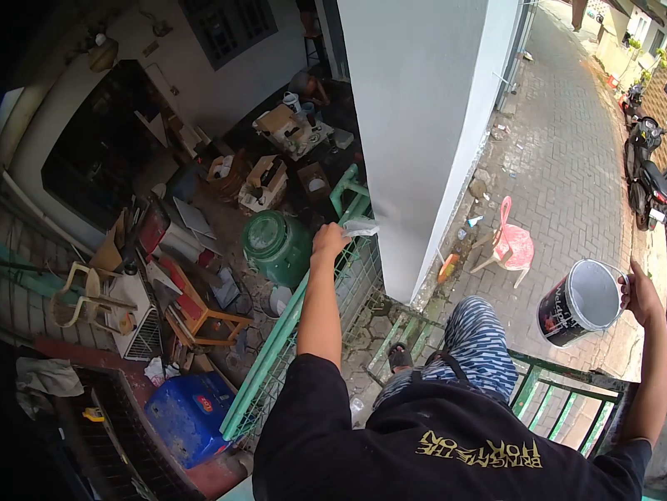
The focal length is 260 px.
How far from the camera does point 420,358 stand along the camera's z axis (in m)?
2.07

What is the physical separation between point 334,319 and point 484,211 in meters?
2.54

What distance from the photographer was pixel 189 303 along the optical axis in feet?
5.94

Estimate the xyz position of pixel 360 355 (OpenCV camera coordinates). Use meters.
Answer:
(0.222, 0.943, 2.172)

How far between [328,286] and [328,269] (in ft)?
0.12

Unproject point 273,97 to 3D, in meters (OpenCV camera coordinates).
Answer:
(-0.867, -1.994, 2.904)

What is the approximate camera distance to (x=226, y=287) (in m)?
2.63

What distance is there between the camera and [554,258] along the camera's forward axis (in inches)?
77.60

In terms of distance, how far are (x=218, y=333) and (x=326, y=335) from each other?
7.797 ft

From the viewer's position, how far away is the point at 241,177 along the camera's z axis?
2.27 meters

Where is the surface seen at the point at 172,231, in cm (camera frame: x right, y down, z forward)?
(-155.1, -16.7, 210.2)

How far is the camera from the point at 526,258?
1.70 metres

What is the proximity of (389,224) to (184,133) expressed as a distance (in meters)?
2.93

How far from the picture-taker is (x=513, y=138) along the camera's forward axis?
273.9cm

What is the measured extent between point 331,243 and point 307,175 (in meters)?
2.34

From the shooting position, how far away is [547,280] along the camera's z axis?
1912mm

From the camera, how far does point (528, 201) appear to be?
7.628 feet

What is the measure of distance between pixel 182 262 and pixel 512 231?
297.1 centimetres
